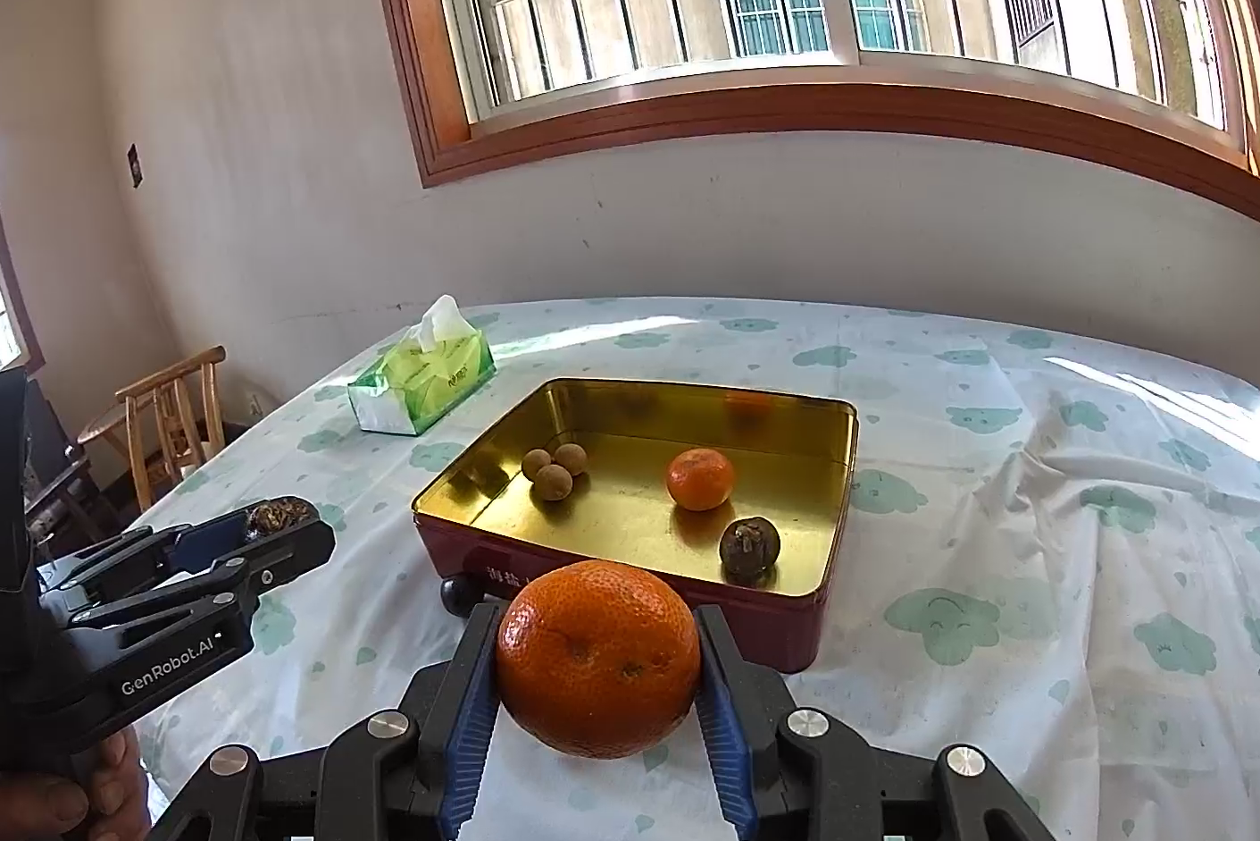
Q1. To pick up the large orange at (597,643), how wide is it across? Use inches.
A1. Approximately 1.5in.

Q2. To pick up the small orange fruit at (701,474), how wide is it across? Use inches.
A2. Approximately 1.7in.

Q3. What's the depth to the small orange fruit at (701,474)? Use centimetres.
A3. Approximately 32.8cm.

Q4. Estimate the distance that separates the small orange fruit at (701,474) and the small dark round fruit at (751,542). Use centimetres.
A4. Approximately 6.1cm.

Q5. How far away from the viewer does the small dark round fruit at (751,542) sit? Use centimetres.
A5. Approximately 28.4cm.

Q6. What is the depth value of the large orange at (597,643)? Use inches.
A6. Approximately 3.8in.

